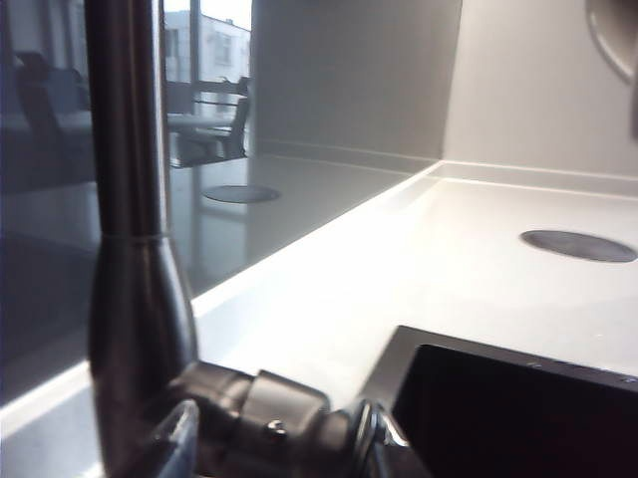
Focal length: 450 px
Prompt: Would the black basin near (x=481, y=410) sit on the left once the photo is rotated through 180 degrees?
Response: yes

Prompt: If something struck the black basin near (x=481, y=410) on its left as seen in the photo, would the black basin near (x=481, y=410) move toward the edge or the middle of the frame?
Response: the edge

